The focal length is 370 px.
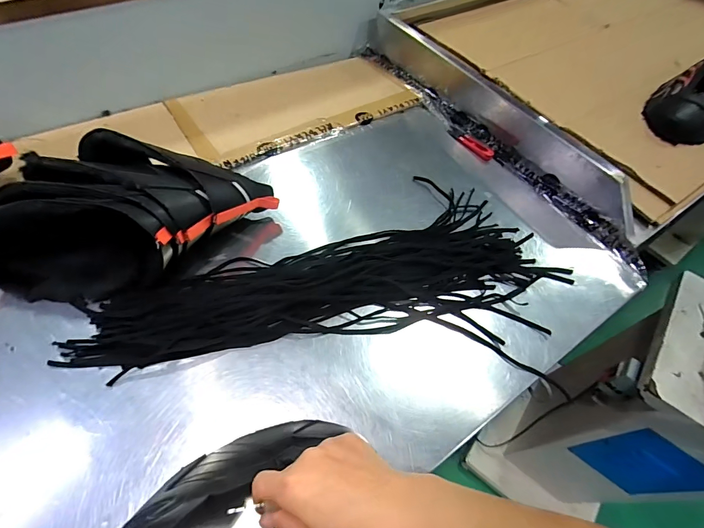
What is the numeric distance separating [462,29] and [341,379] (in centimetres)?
82.3

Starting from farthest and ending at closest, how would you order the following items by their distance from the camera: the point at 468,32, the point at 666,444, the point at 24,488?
the point at 468,32
the point at 666,444
the point at 24,488

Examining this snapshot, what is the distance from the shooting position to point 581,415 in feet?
2.740

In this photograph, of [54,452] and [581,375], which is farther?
[581,375]

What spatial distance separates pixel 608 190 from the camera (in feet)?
1.746

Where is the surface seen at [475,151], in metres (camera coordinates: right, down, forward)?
(0.216, -0.197, 0.650)

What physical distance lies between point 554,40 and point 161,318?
3.091 ft

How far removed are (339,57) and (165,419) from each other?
771 mm

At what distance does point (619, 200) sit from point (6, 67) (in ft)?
3.203

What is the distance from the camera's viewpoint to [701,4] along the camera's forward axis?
36.80 inches

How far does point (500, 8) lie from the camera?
883 millimetres

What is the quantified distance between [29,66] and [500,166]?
820mm

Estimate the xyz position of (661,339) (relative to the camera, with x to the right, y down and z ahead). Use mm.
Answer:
(505, 123, 605)

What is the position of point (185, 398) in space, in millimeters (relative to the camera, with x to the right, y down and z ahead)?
(-176, 142, 392)

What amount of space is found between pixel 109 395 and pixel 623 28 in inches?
46.47

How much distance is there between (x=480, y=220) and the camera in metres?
0.564

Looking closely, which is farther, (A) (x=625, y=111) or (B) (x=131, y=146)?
(A) (x=625, y=111)

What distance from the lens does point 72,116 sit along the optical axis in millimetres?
697

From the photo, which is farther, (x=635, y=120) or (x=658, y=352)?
(x=635, y=120)

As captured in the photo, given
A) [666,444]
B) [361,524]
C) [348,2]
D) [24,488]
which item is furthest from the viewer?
[348,2]

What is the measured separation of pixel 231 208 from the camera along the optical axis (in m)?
0.464

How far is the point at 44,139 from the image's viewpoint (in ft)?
1.890

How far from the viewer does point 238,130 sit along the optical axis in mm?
635
